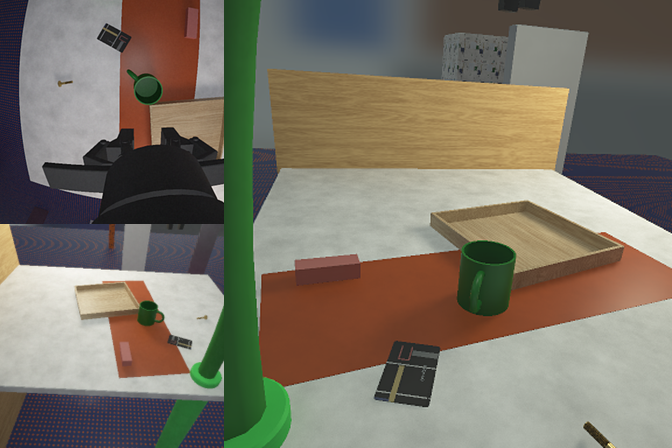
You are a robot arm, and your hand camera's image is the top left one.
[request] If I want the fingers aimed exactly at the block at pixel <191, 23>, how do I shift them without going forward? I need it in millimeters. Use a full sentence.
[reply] Lining up the fingers on the block at pixel <191, 23> means moving them 148 mm right and 162 mm up.
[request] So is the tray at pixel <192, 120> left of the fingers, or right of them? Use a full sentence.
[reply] With respect to the fingers, the tray at pixel <192, 120> is located on the right.
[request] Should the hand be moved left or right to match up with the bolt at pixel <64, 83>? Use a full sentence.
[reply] The bolt at pixel <64, 83> lies to the gripper's left.
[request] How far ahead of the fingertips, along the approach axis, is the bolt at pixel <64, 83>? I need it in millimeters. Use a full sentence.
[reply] The forward offset of the bolt at pixel <64, 83> from the gripper's fingertips along the tool axis is 338 mm.
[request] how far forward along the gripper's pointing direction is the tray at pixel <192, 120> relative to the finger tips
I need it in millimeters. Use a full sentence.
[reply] Ignoring sideways offset, the tray at pixel <192, 120> is ahead of the fingertips along the gripper's axis by 350 mm.
